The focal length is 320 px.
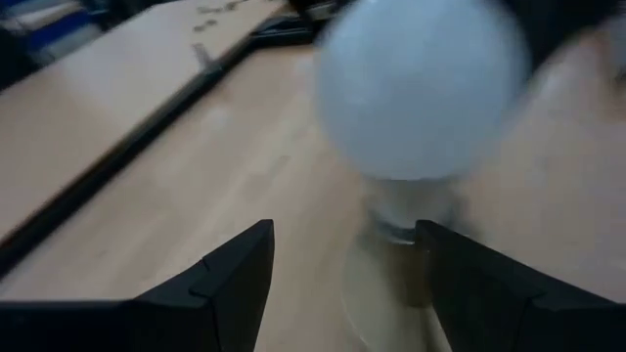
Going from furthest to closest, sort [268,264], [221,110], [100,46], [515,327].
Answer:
1. [100,46]
2. [221,110]
3. [268,264]
4. [515,327]

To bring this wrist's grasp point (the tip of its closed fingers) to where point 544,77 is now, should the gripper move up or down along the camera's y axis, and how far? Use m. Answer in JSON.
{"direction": "up", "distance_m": 0.114}

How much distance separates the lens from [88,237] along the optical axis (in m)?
0.309

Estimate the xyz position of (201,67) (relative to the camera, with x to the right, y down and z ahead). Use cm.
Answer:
(-20.2, -19.7, 56.2)

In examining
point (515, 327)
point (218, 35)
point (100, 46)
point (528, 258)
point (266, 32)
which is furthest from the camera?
point (100, 46)

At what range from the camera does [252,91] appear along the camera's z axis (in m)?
0.443

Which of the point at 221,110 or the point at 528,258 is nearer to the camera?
the point at 528,258

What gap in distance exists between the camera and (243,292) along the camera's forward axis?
0.241ft

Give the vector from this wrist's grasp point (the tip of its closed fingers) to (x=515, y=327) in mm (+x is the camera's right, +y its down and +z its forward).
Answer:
(29, 10, -49)

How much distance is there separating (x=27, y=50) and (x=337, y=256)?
1.344 m

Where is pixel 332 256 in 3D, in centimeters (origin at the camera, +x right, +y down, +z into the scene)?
(1.2, 5.5, 22.3)

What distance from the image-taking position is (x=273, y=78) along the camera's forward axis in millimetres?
454

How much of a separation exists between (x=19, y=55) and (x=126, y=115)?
0.874 meters

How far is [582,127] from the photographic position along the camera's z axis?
24.2cm

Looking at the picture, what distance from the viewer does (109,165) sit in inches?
14.86

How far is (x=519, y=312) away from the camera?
2.35 inches

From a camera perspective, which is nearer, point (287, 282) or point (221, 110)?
point (287, 282)

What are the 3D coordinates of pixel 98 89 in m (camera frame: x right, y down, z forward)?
(-0.449, -0.184, 0.649)

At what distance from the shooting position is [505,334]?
64 mm

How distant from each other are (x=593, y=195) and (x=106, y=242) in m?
0.391

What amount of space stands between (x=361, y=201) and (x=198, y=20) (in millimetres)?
816

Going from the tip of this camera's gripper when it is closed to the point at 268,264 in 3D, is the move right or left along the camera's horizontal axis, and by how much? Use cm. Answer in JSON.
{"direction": "left", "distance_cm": 2.4}

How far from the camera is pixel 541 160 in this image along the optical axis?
0.756 ft

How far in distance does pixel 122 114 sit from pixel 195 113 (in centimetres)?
15.8

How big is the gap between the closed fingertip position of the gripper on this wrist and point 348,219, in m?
0.133

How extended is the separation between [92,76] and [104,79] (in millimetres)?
81

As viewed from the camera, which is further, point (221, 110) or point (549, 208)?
point (221, 110)
